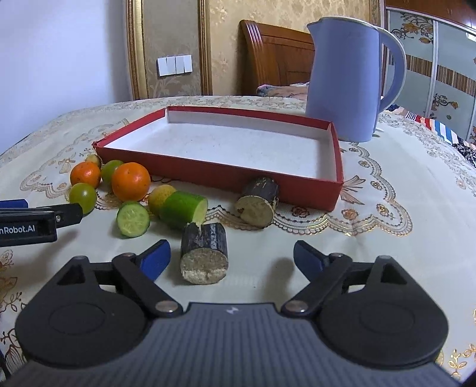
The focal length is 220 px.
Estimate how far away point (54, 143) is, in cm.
39.9
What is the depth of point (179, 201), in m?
0.18
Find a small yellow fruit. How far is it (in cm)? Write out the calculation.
Pixel: (159, 194)
Edges: (149, 210), (168, 184)
Span in the image = √((168 - 149)² + (210 - 184)²) = 32 px
True span ≈ 3.0 cm
Depth = focal length · true span / span in the image = 220 · 3.0 / 32 = 20.6 cm
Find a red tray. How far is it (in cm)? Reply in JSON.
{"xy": [222, 148], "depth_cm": 31.9}
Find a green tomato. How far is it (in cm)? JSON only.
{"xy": [81, 194], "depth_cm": 19.6}
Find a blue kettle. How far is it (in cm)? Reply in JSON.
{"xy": [344, 89], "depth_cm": 32.5}
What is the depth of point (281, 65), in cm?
119.3
